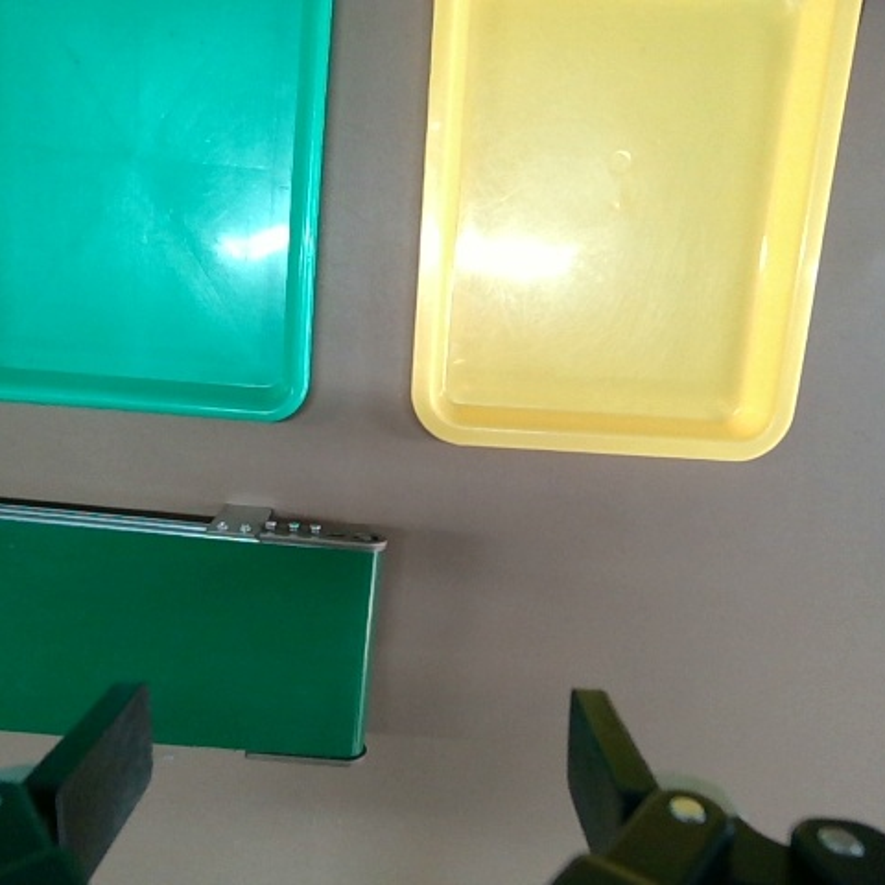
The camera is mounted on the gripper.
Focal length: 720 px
Seen through the back of a slide of this image, which side holds the green tray seen at (124, 148), left or right?
Right

If the arm reached for the image centre instead of the yellow tray seen at (633, 152), which way would it need to shift to reach the yellow tray seen at (633, 152), right or left?
Right

